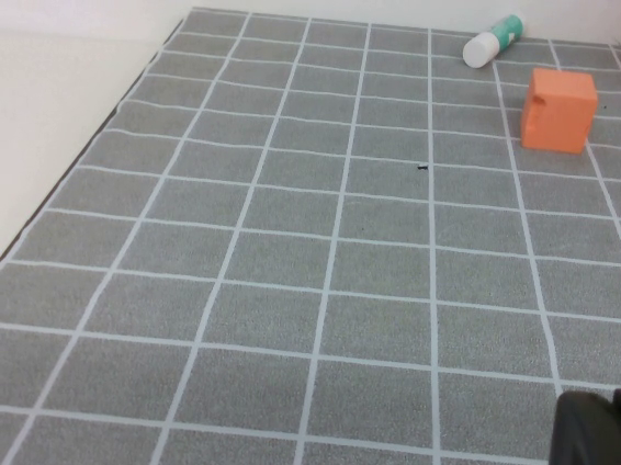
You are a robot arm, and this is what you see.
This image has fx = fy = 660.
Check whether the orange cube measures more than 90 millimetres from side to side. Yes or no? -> No
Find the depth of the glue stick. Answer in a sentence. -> The glue stick sits about 500 millimetres away.
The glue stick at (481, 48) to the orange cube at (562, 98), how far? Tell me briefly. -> Around 127 millimetres, point to point.
